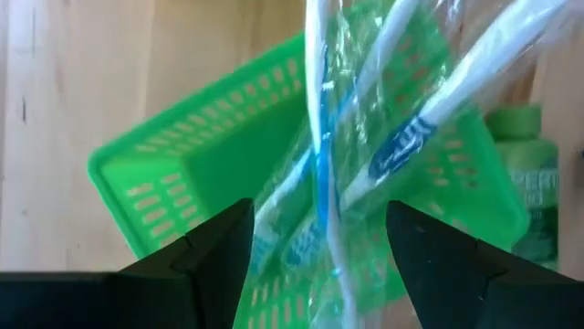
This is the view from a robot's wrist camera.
Measured from the camera, the surface at (x=134, y=51) is 16.6 cm away.
The distance from the camera to the surface at (x=164, y=241) is 13.2 cm.
From the lens, the surface at (x=419, y=114) is about 11.5 cm away.
The depth of the surface at (x=349, y=285) is 13.2 cm.
Measured from the camera, the closer of the surface at (x=188, y=185) and the surface at (x=495, y=200) is the surface at (x=495, y=200).
